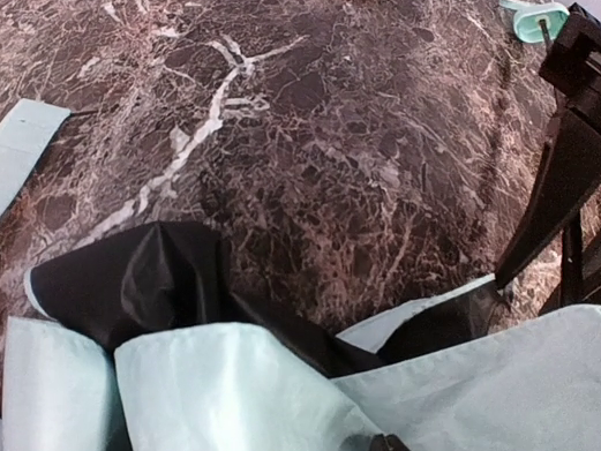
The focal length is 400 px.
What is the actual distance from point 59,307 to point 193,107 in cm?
11.7

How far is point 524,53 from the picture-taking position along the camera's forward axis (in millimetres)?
284

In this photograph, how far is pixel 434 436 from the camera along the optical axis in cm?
9.5

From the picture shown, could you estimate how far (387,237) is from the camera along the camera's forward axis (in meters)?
0.167

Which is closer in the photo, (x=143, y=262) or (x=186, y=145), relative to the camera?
(x=143, y=262)

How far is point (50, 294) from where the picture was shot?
8.0 centimetres

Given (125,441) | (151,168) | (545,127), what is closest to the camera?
(125,441)

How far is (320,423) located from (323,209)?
96 millimetres

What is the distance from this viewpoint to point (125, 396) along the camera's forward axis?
0.068 meters

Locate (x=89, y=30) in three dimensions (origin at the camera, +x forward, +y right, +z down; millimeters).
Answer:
(177, -113, -109)

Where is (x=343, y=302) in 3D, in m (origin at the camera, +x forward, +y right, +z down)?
(0.149, 0.016, 0.029)

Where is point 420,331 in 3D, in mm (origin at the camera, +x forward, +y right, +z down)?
(144, 47, 40)

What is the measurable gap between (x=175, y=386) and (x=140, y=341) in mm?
12

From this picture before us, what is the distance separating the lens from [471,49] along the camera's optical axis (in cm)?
25.6

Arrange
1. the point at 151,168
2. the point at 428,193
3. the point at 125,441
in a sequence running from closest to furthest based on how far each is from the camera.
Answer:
the point at 125,441
the point at 151,168
the point at 428,193

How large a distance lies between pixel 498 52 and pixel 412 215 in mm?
195

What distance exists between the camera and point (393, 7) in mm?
252

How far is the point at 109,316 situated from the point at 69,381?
0.65 inches

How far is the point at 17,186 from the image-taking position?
134 mm

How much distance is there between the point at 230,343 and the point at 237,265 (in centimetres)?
7.2

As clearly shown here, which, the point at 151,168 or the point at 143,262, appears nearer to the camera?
the point at 143,262

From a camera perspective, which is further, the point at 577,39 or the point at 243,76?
the point at 243,76

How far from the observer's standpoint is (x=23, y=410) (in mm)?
62
